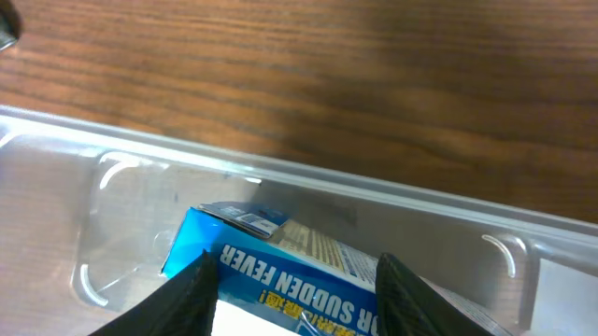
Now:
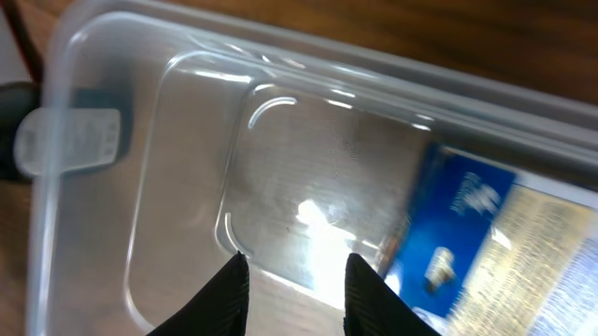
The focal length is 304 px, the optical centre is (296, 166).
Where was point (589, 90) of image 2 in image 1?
[324, 143]
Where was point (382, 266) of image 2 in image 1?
hidden
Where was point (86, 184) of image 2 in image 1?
out of view
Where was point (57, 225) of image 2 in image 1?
out of view
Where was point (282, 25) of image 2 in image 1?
[126, 110]
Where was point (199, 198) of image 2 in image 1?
[56, 255]
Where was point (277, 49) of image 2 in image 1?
[122, 126]
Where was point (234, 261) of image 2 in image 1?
on the gripper
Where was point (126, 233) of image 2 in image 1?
out of view
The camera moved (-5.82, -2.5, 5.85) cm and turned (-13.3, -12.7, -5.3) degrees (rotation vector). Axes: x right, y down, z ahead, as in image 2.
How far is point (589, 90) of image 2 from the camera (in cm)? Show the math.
Match in image 1: (324, 143)
Lens distortion: small
With the camera's turn undone = (324, 143) rotated by (13.3, 12.7, 5.3) degrees = (404, 73)
Disparity in x = 404 - 589 = -185 px
Pixels from centre = 404 - 296 = 108 px
Depth = (focal length * move right - pixels from centre * move ahead) / disparity = (304 * (-5.82) - 108 * 5.85) / (-185) = (-1769.28 - 631.8) / (-185) = -2401.08 / (-185) = 13.0 cm
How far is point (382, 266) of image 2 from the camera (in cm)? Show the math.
Match in image 1: hidden, so can't triangulate
Depth by eye: about 16.3 cm
